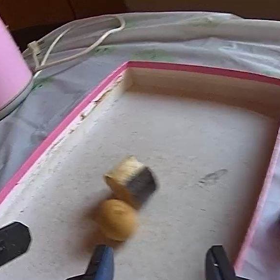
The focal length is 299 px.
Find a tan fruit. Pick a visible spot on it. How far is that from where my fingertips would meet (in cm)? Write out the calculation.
Where the fingertips would meet: at (160, 256), depth ≈ 12.9 cm
Tan fruit: at (116, 219), depth ≈ 19.2 cm
Forward = object depth − fingertip depth = 19.2 − 12.9 = 6.3 cm
Right of the fingertips ≈ -2.8 cm
Down from the fingertips ≈ -0.7 cm
Distance = √(forward² + right² + down²) = √(6.3² + (-2.8)² + (-0.7)²) = 6.9 cm
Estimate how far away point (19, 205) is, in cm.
24.2
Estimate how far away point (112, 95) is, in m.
0.317
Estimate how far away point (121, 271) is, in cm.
19.0
